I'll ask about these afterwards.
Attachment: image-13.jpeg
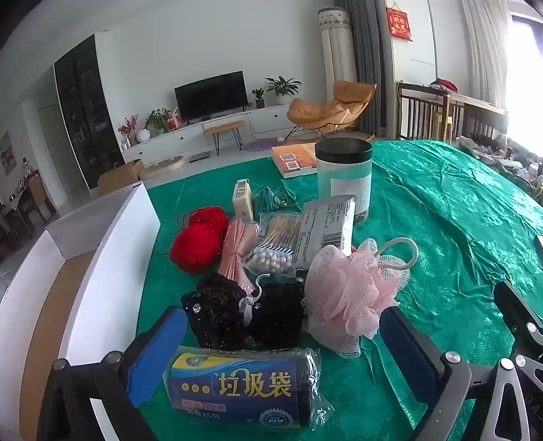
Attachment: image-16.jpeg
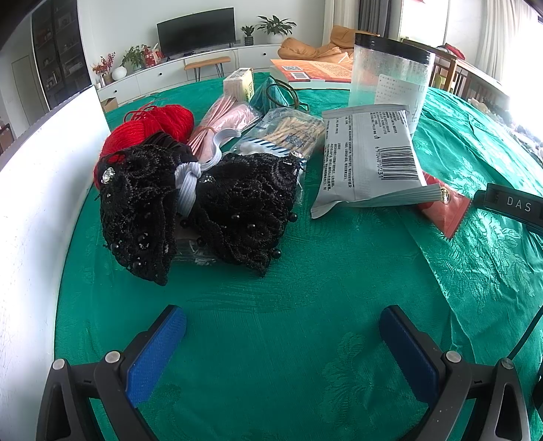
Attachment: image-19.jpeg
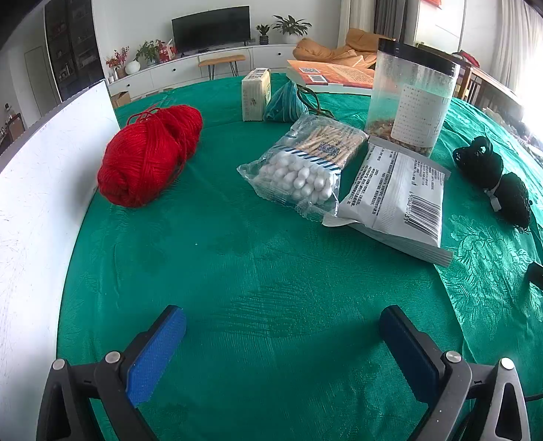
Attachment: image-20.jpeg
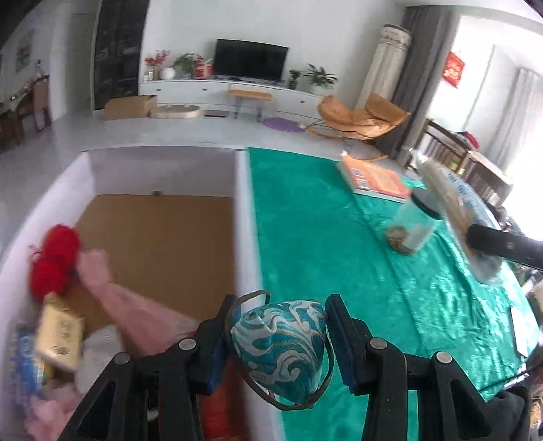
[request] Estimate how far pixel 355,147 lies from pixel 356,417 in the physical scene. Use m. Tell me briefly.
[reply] Estimated: 2.560 metres.
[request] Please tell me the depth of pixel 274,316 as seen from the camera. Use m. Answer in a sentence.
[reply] That's 0.092 metres.
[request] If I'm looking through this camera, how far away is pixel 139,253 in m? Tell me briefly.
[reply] Estimated at 0.285 metres.
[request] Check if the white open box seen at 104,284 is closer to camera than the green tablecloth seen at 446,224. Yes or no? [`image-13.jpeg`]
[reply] Yes.
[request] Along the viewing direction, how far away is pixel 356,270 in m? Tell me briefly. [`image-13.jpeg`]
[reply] Somewhere near 0.157 metres.
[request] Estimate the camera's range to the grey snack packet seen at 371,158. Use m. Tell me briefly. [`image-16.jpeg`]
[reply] 0.144 metres or so.
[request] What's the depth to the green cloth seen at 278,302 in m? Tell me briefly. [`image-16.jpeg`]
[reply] Roughly 0.119 metres from the viewpoint.
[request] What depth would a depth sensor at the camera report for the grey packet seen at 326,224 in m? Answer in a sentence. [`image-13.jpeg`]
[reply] I'd estimate 0.267 metres.
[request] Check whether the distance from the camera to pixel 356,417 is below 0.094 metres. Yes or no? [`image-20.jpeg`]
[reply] No.
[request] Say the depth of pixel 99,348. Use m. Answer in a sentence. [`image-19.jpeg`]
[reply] The camera is 0.096 metres from pixel 99,348.
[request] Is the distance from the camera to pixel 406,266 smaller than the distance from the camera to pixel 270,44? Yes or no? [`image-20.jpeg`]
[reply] Yes.
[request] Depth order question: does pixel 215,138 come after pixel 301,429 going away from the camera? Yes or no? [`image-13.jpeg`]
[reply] Yes.
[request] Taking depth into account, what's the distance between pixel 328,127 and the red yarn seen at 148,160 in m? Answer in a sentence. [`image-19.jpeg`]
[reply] It's about 0.151 metres.
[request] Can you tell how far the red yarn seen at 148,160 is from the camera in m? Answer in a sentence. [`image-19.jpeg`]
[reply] I'd estimate 0.151 metres.
